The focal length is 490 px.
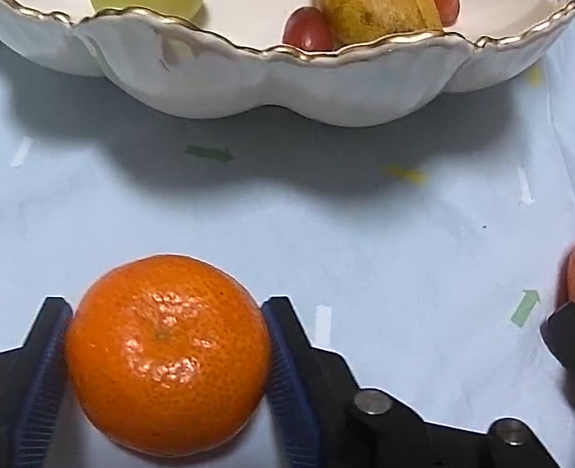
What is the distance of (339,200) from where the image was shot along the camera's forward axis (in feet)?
0.51

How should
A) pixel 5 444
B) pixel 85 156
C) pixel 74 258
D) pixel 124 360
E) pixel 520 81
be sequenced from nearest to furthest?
1. pixel 5 444
2. pixel 124 360
3. pixel 74 258
4. pixel 85 156
5. pixel 520 81

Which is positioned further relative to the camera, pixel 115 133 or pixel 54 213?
pixel 115 133

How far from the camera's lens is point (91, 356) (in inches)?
3.56

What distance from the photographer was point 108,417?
0.09 metres

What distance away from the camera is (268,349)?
10.5 centimetres

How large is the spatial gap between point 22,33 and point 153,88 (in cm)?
4.4

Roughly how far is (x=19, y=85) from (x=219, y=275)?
128 mm

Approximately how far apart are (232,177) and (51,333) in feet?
0.26

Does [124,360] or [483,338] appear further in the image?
[483,338]

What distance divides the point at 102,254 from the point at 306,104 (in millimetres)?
71

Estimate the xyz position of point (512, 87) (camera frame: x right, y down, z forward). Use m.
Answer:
(0.101, -0.059, 0.193)

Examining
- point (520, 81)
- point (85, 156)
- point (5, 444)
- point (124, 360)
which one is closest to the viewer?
point (5, 444)

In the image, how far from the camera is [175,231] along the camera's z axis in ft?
0.47

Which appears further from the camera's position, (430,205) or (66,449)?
(430,205)

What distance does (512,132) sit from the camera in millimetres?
180

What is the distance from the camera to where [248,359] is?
9.9 cm

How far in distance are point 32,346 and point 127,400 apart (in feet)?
0.07

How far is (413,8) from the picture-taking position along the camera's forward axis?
6.52 inches

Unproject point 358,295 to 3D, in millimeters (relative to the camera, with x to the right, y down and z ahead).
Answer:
(21, 17, 139)

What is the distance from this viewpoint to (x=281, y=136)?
6.57 inches

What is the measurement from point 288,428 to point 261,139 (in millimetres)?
100

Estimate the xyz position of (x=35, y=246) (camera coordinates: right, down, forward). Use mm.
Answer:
(-73, 5, 132)
